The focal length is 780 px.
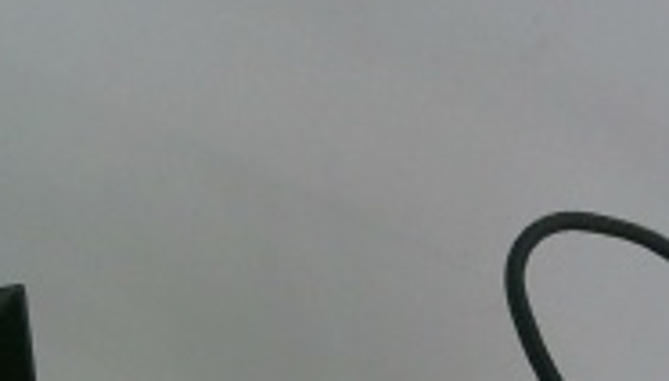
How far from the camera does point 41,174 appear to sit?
29.4 centimetres

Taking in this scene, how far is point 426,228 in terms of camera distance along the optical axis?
0.975ft

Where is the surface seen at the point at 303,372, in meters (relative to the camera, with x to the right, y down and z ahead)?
(-0.012, 0.073, 0.307)

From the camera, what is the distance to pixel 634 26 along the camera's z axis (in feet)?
0.934

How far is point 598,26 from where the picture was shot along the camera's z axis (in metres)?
0.285

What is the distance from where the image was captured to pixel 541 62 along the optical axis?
0.287m

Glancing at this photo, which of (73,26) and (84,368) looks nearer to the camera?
(73,26)

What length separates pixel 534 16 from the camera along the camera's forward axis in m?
0.284

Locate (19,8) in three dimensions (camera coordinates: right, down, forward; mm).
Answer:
(-112, -64, 283)

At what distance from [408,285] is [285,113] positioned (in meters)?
0.080

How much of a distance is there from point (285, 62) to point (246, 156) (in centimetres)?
3.7

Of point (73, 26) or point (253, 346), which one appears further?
point (253, 346)

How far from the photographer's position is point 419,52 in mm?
286

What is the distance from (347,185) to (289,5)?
6.7 centimetres

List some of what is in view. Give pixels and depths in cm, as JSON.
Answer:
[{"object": "white sheet", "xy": [278, 109], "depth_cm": 28.9}]

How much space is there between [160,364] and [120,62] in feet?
0.386

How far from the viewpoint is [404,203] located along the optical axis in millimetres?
296
